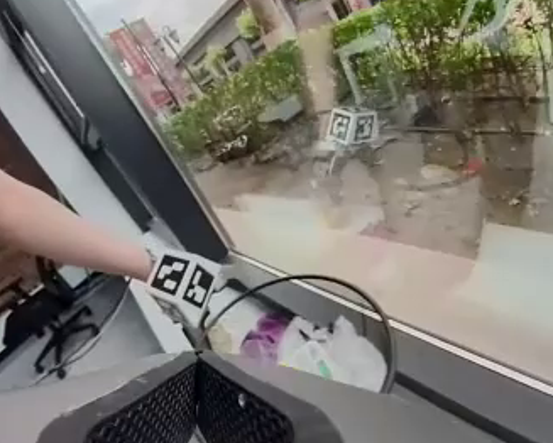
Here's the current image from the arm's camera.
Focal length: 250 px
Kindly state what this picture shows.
The picture shows an arm with a marker-covered cube at the wrist, reaching near crumpled white and purple material beside a window that overlooks plants.

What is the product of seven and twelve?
The product of seven and twelve is eighty-four.

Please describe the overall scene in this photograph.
The photograph shows an indoor space beside a large window, with an arm extending from the left and a white cube bearing black square markers at the wrist. Below the window, a dark hoop encircles crumpled white and purple material, and a black perforated object occupies the bottom edge. Greenery, bare ground and part of a building are visible outside, and the marked cube is reflected in the glass.

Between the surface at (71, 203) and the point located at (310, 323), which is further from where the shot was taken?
the surface at (71, 203)

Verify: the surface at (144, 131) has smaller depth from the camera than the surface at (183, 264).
no

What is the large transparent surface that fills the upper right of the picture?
It is a glass window.

